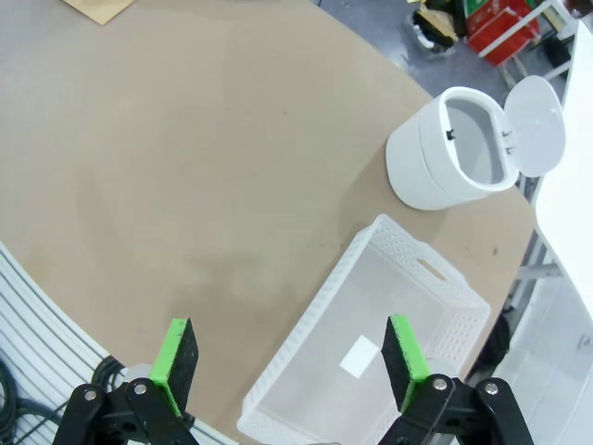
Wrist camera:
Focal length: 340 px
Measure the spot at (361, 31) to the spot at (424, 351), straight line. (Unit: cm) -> 166.0 cm
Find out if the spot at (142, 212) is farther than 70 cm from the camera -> no
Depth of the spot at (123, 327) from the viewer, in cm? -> 36.0 cm
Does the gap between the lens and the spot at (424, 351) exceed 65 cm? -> no
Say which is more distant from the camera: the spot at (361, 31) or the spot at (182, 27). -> the spot at (361, 31)
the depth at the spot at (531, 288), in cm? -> 152.0 cm
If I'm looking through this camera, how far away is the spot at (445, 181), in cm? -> 36.8 cm
